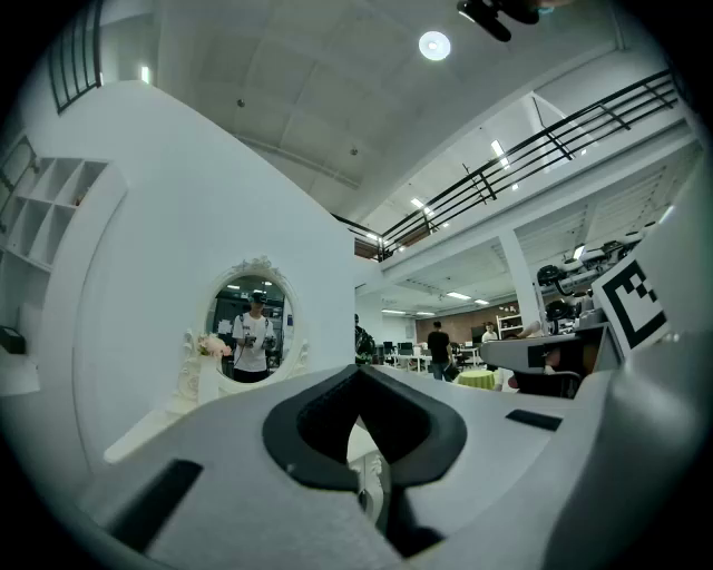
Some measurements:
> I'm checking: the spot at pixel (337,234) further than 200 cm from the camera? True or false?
false
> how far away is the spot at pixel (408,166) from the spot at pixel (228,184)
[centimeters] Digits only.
403.3
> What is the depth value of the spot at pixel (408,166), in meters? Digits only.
3.511
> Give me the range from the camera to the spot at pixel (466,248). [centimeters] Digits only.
221.3
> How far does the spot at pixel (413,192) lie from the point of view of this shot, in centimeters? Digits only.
444.7
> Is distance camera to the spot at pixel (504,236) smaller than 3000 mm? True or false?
true
